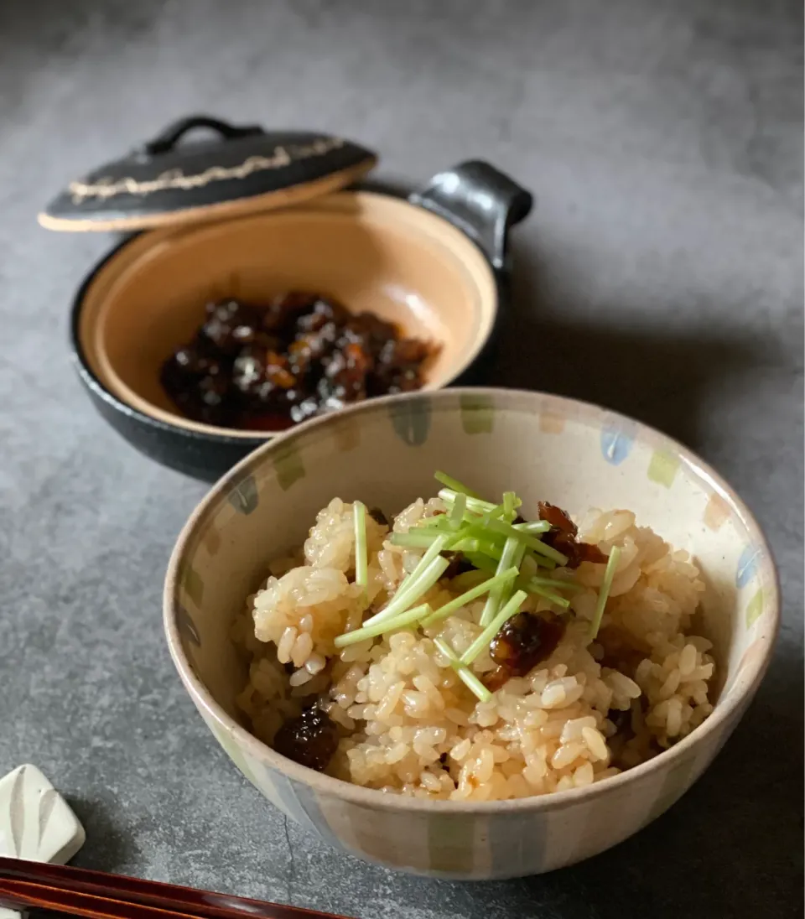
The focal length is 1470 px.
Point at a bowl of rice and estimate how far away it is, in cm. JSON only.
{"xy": [472, 628], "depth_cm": 28.6}
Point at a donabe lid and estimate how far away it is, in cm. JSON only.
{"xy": [207, 179], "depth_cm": 41.0}
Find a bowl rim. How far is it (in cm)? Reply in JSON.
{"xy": [452, 805], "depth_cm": 25.3}
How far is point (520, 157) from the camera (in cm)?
54.6
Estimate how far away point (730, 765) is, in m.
0.32
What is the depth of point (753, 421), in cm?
40.6
